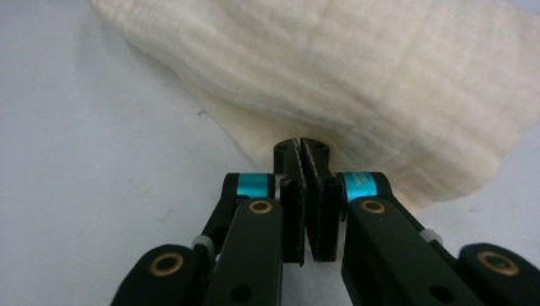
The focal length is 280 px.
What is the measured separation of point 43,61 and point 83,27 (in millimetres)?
32

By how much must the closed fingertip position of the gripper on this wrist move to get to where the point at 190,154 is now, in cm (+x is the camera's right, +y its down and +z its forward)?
(-4.3, -0.6, 0.8)

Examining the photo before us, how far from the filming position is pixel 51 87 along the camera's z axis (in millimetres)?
144

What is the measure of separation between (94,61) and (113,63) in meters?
0.012

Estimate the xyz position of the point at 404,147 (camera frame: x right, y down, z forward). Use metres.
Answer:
(0.046, -0.002, 0.093)

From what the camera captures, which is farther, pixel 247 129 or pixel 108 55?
pixel 108 55

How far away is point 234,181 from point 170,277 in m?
0.035

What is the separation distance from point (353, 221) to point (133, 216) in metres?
0.084

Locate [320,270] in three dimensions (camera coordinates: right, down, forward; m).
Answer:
(0.017, 0.040, 0.093)

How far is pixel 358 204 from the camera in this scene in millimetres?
69

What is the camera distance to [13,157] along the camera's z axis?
123 mm

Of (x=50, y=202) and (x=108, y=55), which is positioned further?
(x=108, y=55)

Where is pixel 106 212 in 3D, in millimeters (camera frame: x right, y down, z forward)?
(-64, 24, 109)

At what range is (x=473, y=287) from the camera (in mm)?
53

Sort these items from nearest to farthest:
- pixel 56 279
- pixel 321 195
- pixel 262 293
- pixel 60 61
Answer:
pixel 262 293 < pixel 321 195 < pixel 56 279 < pixel 60 61

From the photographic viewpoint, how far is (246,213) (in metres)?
0.066

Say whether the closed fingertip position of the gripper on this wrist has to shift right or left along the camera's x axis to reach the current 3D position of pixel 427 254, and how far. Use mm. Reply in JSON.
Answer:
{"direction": "right", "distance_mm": 22}

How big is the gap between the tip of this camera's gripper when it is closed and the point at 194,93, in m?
0.063

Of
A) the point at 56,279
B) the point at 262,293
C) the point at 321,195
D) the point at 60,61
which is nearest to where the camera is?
the point at 262,293

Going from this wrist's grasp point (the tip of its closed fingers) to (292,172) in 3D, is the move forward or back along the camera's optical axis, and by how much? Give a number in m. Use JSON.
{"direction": "back", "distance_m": 0.034}

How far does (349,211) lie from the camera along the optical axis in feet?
0.228

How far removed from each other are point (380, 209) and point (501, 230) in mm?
69

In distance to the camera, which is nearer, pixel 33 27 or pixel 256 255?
pixel 256 255

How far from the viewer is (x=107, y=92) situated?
14.1 cm

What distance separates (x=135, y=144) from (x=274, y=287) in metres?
0.102

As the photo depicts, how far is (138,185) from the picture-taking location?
114mm

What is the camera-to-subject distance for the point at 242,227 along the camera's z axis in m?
0.062
